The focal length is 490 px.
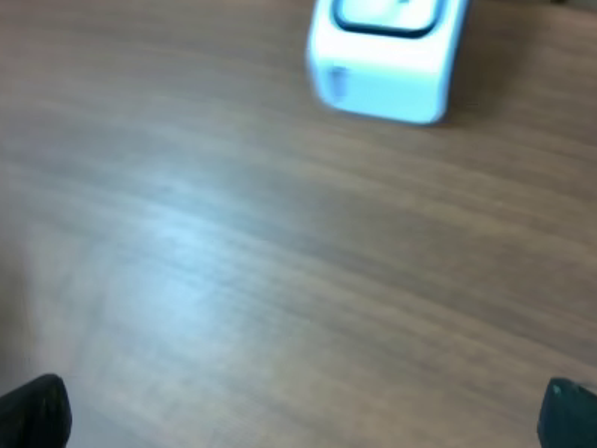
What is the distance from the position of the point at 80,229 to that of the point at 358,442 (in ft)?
0.876

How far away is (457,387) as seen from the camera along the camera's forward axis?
0.935 feet

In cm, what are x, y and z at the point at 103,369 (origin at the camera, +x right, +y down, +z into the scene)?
(-13.9, 10.3, 34.9)

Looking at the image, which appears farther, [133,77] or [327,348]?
[133,77]

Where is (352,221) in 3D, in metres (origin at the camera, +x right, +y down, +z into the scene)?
(0.037, -0.002, 0.335)

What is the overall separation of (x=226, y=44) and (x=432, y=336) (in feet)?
0.950

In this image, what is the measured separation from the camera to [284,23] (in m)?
0.406

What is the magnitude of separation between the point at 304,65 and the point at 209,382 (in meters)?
0.248

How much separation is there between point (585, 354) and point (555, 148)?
130mm

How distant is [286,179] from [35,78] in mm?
284

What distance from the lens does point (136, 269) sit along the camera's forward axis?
0.368 metres

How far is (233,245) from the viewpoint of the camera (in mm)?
353

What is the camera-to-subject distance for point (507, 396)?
27.6 cm

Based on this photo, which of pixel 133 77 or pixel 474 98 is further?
pixel 133 77

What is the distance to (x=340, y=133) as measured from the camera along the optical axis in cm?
35.9

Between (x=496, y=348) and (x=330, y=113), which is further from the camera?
(x=330, y=113)

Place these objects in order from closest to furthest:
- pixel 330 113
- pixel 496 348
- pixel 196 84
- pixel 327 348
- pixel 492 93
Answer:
pixel 496 348 < pixel 327 348 < pixel 492 93 < pixel 330 113 < pixel 196 84

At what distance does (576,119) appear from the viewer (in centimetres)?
31.6

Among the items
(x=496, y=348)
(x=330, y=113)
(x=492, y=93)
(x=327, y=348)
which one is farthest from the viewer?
(x=330, y=113)

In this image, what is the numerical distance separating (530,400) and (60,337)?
0.323 m

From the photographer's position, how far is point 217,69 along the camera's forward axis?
1.342 ft

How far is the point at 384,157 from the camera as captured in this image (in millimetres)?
344

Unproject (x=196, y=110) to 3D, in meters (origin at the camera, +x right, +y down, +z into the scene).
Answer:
(-0.084, -0.093, 0.401)
